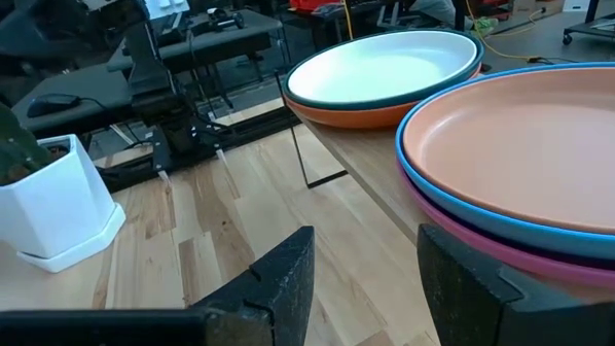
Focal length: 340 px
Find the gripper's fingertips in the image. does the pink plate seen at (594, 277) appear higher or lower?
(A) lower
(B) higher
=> A
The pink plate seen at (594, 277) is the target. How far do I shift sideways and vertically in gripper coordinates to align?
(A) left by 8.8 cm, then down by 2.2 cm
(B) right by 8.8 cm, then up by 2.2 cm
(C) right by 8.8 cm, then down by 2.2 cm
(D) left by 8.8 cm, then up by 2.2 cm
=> C
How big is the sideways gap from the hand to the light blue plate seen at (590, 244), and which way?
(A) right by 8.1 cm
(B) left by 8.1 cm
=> A
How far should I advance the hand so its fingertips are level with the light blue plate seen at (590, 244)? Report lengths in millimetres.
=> 7 mm
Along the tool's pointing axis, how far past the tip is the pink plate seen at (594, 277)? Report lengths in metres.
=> 0.009 m
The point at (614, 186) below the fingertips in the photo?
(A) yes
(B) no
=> B
